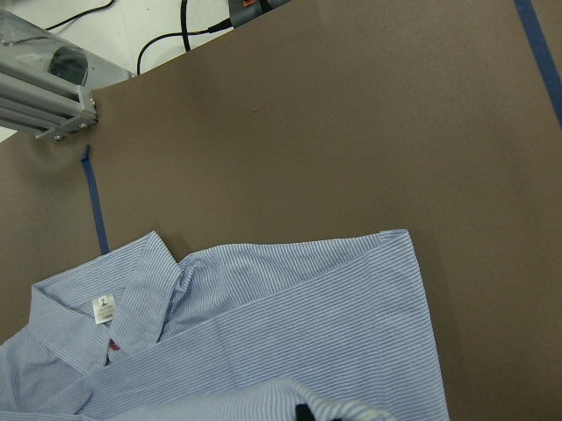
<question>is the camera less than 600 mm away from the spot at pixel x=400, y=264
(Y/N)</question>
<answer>Y</answer>
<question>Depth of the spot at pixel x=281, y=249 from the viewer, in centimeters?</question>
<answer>33.2</answer>
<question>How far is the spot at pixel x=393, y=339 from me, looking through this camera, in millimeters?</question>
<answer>295</answer>
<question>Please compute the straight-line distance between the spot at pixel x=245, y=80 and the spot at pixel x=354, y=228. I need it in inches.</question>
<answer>6.4</answer>
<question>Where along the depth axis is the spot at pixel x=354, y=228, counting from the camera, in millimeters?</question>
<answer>318</answer>
